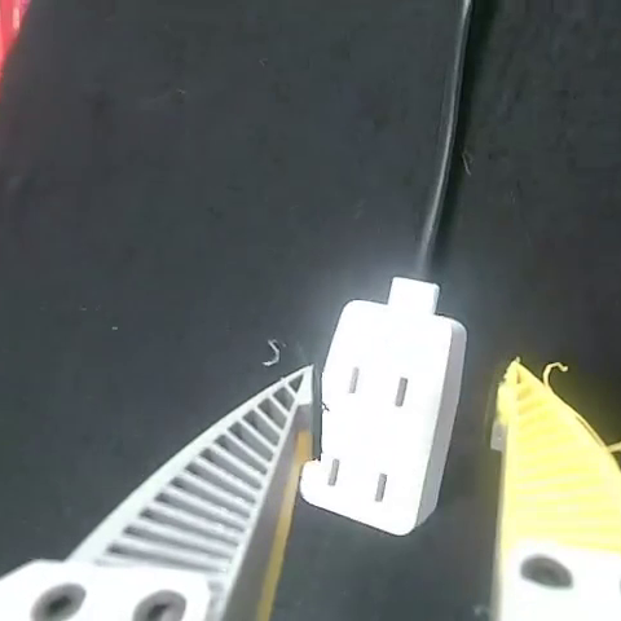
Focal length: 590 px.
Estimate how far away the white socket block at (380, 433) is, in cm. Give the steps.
Real size ≈ 5.6 cm
Opposite edges: (362, 523), (412, 280)
Apparent size = sqrt((412 - 362)^2 + (523 - 280)^2) = 248 px
Distance = focal length * real size / apparent size = 590 * 5.6 / 248 = 13.3 cm
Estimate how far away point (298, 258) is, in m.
0.161
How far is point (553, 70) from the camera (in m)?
0.137
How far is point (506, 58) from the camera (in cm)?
14.1
